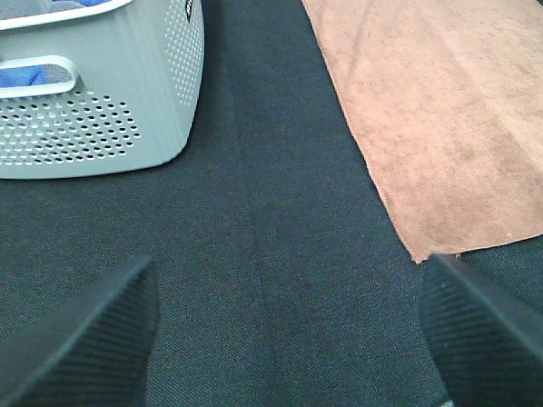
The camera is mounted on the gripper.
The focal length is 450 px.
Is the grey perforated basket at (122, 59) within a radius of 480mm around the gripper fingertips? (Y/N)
Y
